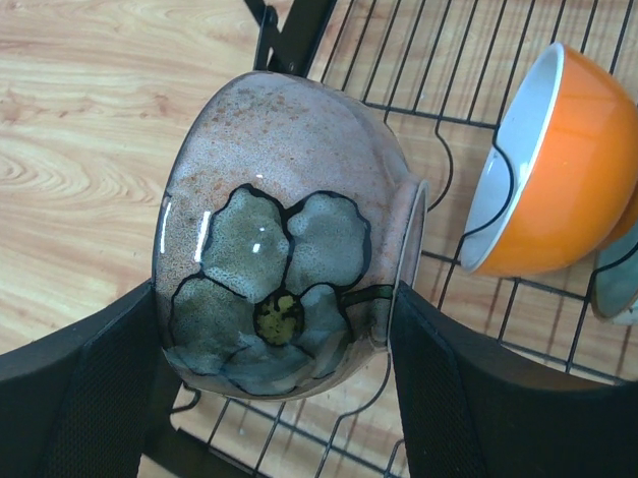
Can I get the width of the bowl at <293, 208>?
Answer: Roughly 0.084 m.
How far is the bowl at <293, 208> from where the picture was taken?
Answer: Roughly 0.122 m.
